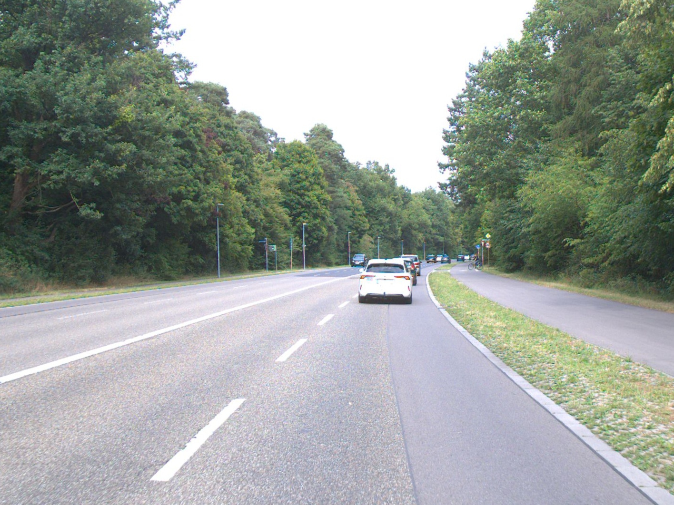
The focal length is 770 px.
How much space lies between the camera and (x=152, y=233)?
163 ft

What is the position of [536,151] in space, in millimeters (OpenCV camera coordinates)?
(13675, -6583, 51956)

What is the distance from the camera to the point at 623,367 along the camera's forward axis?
1037 centimetres

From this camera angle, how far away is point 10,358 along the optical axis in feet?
37.4

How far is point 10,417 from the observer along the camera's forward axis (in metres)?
7.29

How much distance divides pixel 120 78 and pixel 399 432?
33.5 metres

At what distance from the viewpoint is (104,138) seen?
33.9 meters

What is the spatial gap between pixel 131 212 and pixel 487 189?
26.0 metres

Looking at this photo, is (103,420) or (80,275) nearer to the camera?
(103,420)

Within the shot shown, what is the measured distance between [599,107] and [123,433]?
4115 centimetres

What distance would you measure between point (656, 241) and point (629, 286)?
2.68 meters

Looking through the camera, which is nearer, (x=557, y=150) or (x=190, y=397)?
(x=190, y=397)

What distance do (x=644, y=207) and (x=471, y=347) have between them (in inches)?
534

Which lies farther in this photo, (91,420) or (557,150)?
(557,150)

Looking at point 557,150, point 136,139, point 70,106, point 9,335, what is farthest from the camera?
point 557,150

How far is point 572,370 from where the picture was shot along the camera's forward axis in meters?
10.2

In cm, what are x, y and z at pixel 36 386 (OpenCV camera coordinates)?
(-344, 146, 901)

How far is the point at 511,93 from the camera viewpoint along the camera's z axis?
52.7 m

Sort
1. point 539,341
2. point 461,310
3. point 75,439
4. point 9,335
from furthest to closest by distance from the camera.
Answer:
point 461,310, point 9,335, point 539,341, point 75,439

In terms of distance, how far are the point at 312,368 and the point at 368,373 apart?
0.85 meters

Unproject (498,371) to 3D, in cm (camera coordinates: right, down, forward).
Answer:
(222, 157, 1053)

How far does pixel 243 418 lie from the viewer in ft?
23.3

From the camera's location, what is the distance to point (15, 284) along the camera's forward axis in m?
31.8
